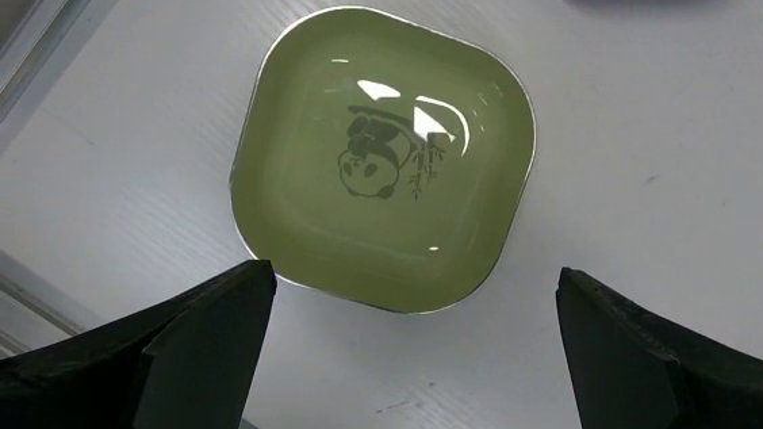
[request] Would 7 cm of travel straight ahead put the fingertips further forward than the green panda-marked plate at pixel (x=386, y=152)? Return a boolean.
[reply] False
[request] Relative to the green panda-marked plate at pixel (x=386, y=152), is the gripper on the right or the left in this photo?
[reply] Right
